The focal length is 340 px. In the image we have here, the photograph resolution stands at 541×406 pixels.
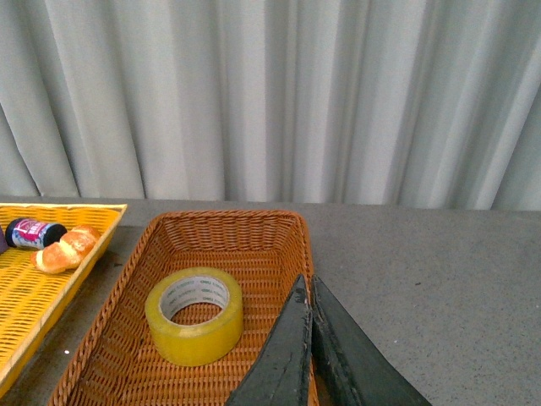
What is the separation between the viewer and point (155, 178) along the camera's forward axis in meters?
0.710

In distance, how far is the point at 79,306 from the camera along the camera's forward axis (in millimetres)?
462

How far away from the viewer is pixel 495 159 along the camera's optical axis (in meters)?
0.663

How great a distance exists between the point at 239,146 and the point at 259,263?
26.9cm

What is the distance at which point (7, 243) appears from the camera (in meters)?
0.551

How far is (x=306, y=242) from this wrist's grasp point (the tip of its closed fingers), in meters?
0.385

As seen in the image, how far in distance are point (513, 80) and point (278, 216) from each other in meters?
0.494

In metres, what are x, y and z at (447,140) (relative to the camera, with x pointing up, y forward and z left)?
(0.127, 0.640, -0.337)

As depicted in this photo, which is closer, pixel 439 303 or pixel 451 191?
pixel 439 303

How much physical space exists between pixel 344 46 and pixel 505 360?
521 millimetres

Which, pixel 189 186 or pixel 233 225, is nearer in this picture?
pixel 233 225

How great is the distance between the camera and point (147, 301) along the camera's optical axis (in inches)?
15.18

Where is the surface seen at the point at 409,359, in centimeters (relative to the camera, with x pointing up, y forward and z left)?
(-18.0, 39.3, -16.3)

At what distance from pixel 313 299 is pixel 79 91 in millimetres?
651

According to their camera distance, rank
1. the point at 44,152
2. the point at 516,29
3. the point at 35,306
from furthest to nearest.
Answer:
the point at 44,152, the point at 516,29, the point at 35,306

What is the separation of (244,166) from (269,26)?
0.264 meters

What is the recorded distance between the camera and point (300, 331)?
74mm

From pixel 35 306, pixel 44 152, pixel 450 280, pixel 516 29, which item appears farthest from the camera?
pixel 44 152

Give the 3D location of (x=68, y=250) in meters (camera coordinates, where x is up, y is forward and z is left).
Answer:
(-0.063, 0.486, 0.296)

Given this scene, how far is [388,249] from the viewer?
578mm

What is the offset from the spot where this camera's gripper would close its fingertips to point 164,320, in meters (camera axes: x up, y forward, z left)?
(-0.099, 0.261, 0.123)

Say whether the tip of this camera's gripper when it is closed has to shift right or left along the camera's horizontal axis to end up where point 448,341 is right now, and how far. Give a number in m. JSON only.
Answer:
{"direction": "right", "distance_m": 0.213}

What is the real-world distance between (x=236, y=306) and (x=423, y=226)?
0.432m

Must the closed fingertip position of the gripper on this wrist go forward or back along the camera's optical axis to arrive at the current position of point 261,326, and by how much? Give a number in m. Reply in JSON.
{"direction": "forward", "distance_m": 0.323}

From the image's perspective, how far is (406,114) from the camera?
625 millimetres

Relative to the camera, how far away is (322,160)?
2.218 ft

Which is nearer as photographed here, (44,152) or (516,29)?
(516,29)
